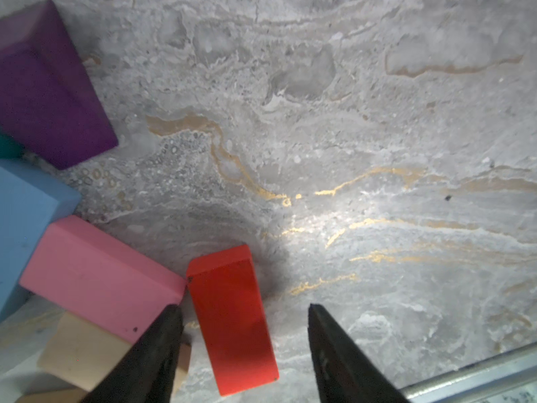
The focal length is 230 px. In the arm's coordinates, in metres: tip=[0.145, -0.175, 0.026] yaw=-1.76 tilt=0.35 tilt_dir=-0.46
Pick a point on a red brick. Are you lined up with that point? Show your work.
Red brick: at (231, 321)
Where the gripper would land: (244, 310)
Error right in the picture ≈ -0.006 m
Error up in the picture ≈ -0.005 m
Picture right, in the arm's axes = (cos(yaw), sin(yaw)) = (cos(-1.76), sin(-1.76)) = (-0.188, -0.982)
Picture up, in the arm's axes = (-sin(yaw), cos(yaw)) = (0.982, -0.188)
Move = error right × picture right + error up × picture up = -0.006 × (-0.188, -0.982) + (-0.005) × (0.982, -0.188) = (-0.004, 0.007) m
Goal = tip + move = (0.145, -0.175) + (-0.004, 0.007) = (0.141, -0.168) m
Length of the move = √((-0.004)² + 0.007²) = 0.008 m
Lined up (within 0.02 m)? 0.008 < 0.02, so yes
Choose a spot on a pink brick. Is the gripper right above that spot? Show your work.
Pink brick: at (103, 279)
Where the gripper would land: (244, 310)
Error right in the picture ≈ -0.060 m
Error up in the picture ≈ 0.016 m
Picture right, in the arm's axes = (cos(yaw), sin(yaw)) = (cos(-1.76), sin(-1.76)) = (-0.188, -0.982)
Picture up, in the arm's axes = (-sin(yaw), cos(yaw)) = (0.982, -0.188)
Move = error right × picture right + error up × picture up = -0.060 × (-0.188, -0.982) + 0.016 × (0.982, -0.188) = (0.027, 0.056) m
Goal = tip + move = (0.145, -0.175) + (0.027, 0.056) = (0.172, -0.119) m
Length of the move = √(0.027² + 0.056²) = 0.062 m
Lined up (within 0.02 m)? 0.062 ≥ 0.02, so no
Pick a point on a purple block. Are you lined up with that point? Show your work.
Purple block: at (32, 83)
Where the gripper would land: (244, 310)
Error right in the picture ≈ -0.071 m
Error up in the picture ≈ 0.086 m
Picture right, in the arm's axes = (cos(yaw), sin(yaw)) = (cos(-1.76), sin(-1.76)) = (-0.188, -0.982)
Picture up, in the arm's axes = (-sin(yaw), cos(yaw)) = (0.982, -0.188)
Move = error right × picture right + error up × picture up = -0.071 × (-0.188, -0.982) + 0.086 × (0.982, -0.188) = (0.098, 0.054) m
Goal = tip + move = (0.145, -0.175) + (0.098, 0.054) = (0.243, -0.121) m
Length of the move = √(0.098² + 0.054²) = 0.112 m
Lined up (within 0.02 m)? 0.112 ≥ 0.02, so no
